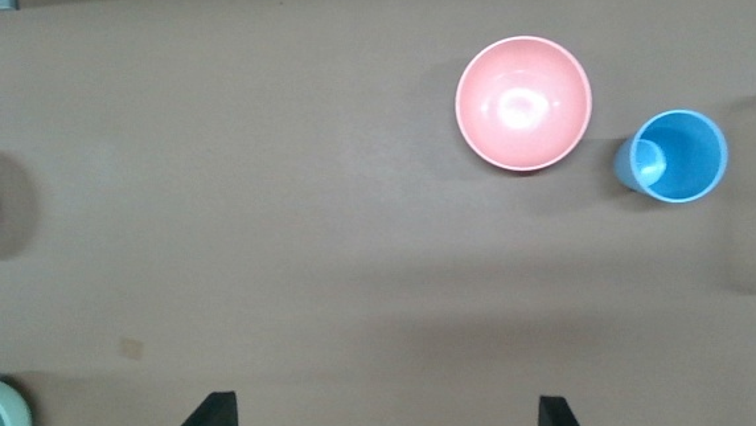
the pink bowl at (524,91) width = 139 mm
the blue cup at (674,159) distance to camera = 545 mm
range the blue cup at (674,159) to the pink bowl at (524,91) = 177 mm
